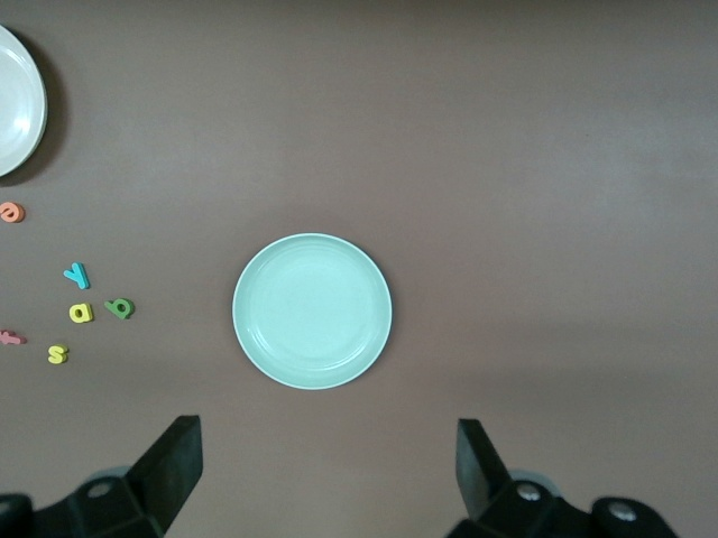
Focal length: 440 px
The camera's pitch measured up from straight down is 7°.
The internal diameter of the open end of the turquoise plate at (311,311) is 18.8 cm.
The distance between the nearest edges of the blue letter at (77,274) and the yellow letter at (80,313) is 2.1 cm.
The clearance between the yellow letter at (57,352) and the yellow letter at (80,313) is 3.9 cm.
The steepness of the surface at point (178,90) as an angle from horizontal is 0°.
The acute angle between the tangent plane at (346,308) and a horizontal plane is 2°.
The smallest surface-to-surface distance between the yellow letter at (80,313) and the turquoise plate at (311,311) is 19.4 cm.
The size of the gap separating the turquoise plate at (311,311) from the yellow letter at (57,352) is 23.8 cm.
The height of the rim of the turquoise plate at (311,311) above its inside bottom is 1.7 cm.
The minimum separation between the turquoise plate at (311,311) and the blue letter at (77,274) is 19.8 cm.
